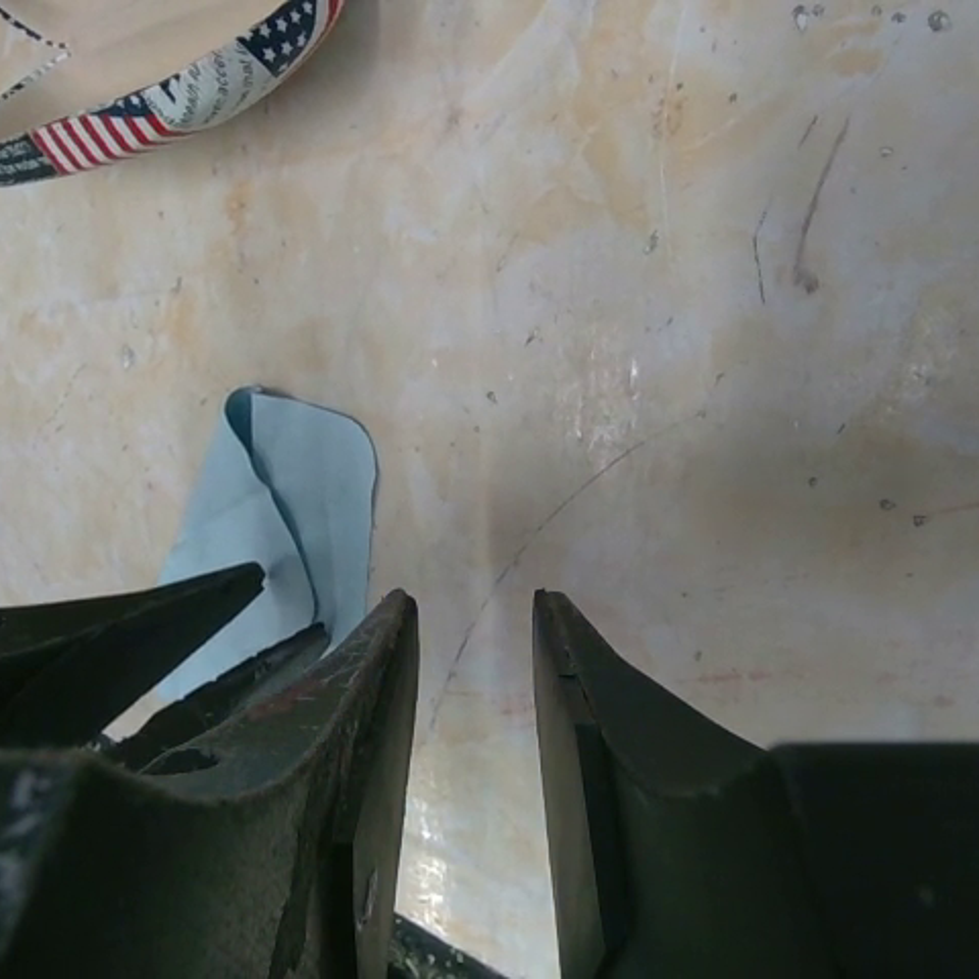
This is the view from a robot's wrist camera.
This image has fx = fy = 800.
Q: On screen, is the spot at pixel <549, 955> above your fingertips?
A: No.
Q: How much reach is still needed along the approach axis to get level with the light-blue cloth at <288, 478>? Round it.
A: It's 7 cm.
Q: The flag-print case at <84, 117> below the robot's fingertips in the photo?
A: No.
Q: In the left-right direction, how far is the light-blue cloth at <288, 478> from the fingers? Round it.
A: Looks like 6 cm to the left.
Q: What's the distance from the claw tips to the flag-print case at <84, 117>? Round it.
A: 14 cm, roughly.
